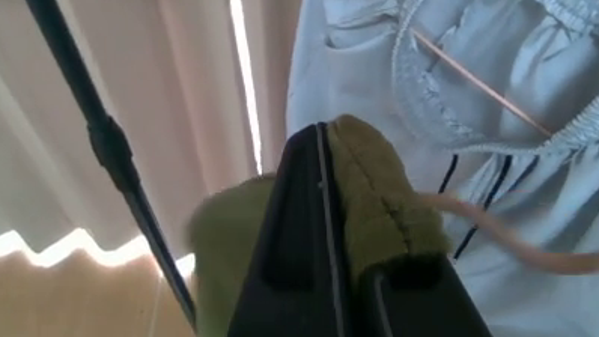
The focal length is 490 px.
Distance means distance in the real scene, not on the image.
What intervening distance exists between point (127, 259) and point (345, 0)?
40.30 inches

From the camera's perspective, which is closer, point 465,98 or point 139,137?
point 465,98

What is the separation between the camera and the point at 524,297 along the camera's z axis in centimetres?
39.7

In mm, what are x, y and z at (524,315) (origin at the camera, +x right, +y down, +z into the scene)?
(185, 121, 404)

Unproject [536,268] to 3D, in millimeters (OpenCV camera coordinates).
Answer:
(180, 76, 373)

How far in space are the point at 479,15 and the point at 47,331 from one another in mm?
1185

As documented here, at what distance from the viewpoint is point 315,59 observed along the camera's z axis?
1.569 ft

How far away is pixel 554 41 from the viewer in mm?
312

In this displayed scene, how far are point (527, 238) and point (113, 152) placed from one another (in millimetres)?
354

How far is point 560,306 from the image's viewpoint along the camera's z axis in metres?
0.366

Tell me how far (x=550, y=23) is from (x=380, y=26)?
5.90 inches

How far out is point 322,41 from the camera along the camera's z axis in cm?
47.6

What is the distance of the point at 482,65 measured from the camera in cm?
37.7

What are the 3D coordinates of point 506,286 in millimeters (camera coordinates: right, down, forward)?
(174, 99, 414)

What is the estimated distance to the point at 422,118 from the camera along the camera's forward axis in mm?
398

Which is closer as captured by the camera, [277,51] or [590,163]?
[590,163]

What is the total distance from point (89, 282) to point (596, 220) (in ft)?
3.865

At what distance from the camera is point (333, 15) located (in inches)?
17.76

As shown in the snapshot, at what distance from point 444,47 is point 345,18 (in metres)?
0.096

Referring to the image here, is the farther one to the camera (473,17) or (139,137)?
(139,137)

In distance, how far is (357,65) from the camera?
461 millimetres
